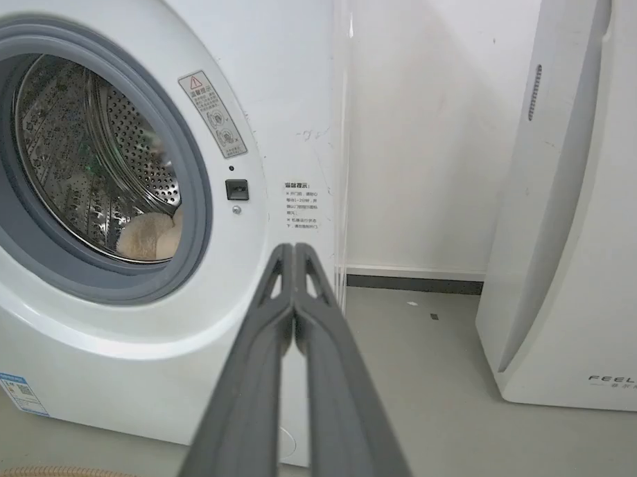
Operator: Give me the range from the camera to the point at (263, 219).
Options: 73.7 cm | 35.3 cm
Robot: 35.3 cm
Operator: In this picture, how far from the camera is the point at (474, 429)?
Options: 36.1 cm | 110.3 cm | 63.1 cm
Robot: 63.1 cm
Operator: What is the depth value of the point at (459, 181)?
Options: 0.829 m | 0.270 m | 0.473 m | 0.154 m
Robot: 0.829 m
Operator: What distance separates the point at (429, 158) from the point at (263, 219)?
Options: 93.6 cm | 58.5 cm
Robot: 58.5 cm
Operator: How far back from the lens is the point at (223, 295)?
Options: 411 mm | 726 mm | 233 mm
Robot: 411 mm
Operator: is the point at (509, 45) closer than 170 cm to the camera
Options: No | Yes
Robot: Yes
